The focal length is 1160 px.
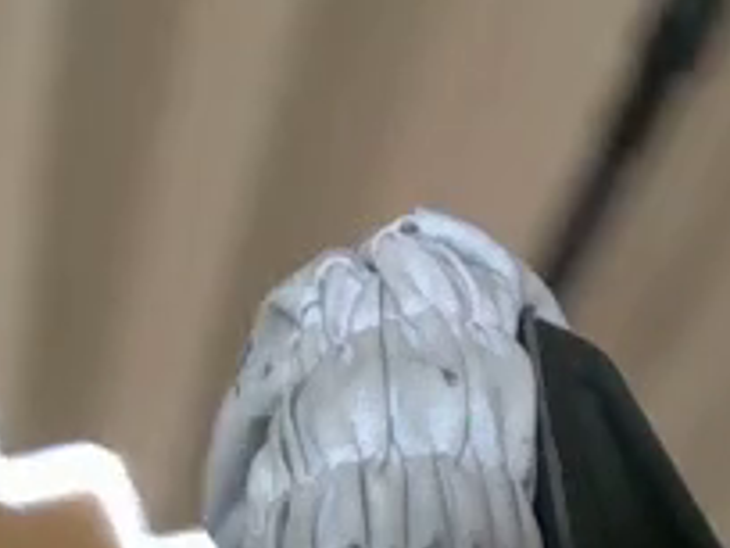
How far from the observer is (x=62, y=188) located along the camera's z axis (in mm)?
958

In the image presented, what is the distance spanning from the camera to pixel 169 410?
1129 mm

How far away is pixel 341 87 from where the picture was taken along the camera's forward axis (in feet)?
2.845

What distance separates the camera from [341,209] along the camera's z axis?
3.047ft

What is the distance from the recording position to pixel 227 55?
2.950ft

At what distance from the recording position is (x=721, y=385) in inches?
37.57

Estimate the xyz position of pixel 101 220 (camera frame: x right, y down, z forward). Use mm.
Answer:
(-217, -42, 987)

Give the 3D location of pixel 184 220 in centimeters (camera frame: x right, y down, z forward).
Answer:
(-15.0, -4.3, 99.7)

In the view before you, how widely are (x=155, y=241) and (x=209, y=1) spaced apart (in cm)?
22.9

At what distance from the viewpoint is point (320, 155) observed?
2.978ft

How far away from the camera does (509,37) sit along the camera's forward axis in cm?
81.7

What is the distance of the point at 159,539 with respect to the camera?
3.581ft

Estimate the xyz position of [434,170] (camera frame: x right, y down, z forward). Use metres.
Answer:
(0.054, -0.076, 0.890)
